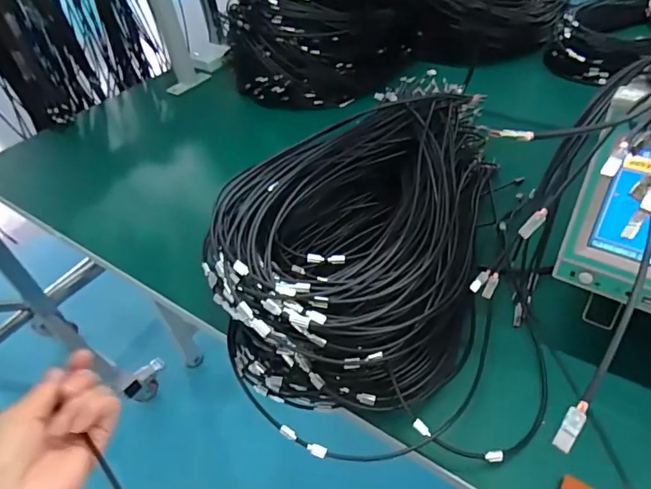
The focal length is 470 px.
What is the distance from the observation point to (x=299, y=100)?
878 mm

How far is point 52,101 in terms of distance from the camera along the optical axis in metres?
0.899

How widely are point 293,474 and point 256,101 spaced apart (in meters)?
0.866

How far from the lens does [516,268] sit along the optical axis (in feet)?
1.709

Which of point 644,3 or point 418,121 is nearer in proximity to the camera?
point 418,121

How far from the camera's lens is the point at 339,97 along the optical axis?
91.6 cm

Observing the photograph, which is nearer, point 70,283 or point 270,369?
point 270,369

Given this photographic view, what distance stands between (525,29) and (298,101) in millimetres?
525

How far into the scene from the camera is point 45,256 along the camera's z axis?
49.51 inches

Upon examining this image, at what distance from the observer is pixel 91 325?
1.317 metres

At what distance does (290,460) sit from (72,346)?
692mm

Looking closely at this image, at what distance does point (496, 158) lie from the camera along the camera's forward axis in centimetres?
71.5

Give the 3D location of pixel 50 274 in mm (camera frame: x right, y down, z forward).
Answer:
(-712, 78, 1276)

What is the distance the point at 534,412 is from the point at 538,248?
0.182m

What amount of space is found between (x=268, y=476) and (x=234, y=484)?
0.083m

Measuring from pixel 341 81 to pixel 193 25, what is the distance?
0.459 meters

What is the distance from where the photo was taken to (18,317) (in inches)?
53.26

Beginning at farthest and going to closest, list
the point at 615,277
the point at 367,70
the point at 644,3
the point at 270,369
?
1. the point at 644,3
2. the point at 367,70
3. the point at 270,369
4. the point at 615,277

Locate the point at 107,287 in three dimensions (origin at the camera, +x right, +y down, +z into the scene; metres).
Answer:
(-0.587, 0.115, 1.315)

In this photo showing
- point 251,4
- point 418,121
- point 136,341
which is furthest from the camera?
point 136,341

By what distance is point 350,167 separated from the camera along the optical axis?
531mm

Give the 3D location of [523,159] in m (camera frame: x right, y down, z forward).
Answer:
(0.301, -0.129, 0.694)

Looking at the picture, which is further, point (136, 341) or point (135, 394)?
point (136, 341)
